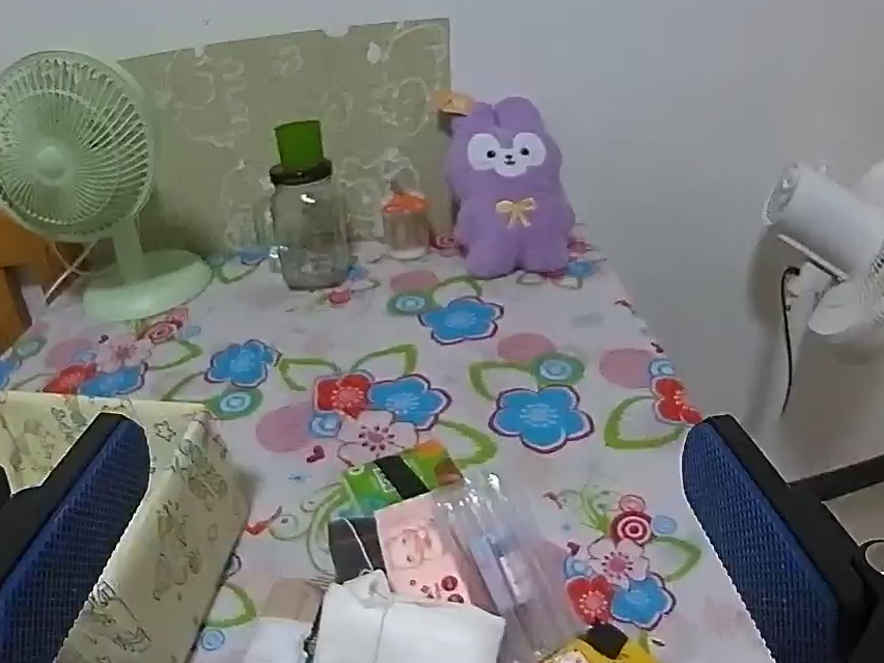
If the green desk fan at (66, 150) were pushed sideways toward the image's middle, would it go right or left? Right
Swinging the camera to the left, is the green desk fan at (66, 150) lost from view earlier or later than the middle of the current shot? Later
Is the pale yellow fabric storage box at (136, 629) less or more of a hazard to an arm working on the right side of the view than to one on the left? Less
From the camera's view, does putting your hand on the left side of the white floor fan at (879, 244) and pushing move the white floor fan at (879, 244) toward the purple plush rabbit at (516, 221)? No
